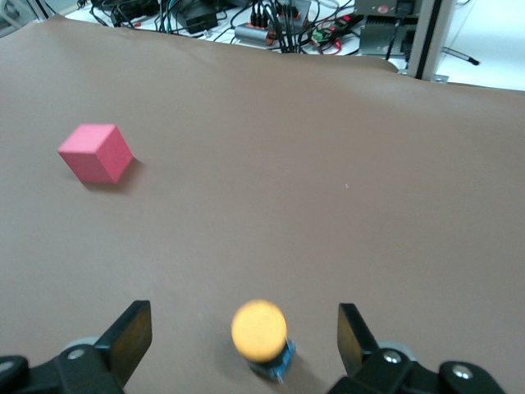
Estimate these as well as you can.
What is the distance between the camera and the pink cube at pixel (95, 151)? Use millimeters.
Along the camera's viewing axis, the pink cube at pixel (95, 151) is 408 mm out.

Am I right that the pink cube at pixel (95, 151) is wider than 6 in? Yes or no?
No

